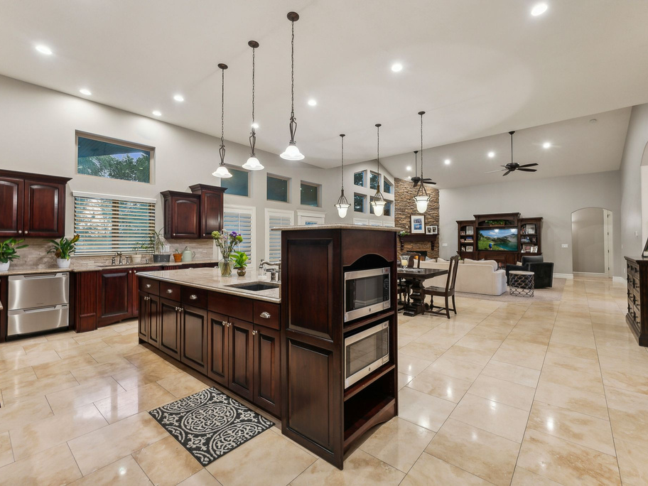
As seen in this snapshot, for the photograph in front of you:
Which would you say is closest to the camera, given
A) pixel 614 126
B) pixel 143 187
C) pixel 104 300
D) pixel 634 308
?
pixel 634 308

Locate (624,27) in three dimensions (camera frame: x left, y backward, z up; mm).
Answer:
(-3248, -3259, 2329)

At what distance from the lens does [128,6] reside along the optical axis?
3183 millimetres

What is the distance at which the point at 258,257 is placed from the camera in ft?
25.6

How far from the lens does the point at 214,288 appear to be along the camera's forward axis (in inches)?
102

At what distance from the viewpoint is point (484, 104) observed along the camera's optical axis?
5253 mm

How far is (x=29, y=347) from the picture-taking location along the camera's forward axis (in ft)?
13.0

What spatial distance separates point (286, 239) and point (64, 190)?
4642 millimetres

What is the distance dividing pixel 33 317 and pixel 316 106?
5260mm

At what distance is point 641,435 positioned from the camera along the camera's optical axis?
1985 millimetres

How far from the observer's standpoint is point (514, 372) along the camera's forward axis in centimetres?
296

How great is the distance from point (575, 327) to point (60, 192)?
792cm

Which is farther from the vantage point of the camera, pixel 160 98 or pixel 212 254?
pixel 212 254

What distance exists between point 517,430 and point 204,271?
349 centimetres

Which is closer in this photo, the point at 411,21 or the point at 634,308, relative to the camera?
the point at 411,21

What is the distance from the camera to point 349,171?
1064 cm

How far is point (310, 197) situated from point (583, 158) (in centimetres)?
843

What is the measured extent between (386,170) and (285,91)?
8537 millimetres

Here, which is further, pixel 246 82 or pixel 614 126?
pixel 614 126

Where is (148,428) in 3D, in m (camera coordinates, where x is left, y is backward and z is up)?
(1.22, -2.19, -1.29)

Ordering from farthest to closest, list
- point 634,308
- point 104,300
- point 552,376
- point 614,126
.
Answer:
point 614,126, point 104,300, point 634,308, point 552,376

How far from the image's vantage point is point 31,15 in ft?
11.0

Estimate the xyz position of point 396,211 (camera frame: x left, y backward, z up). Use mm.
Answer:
(-3225, -13544, 1388)
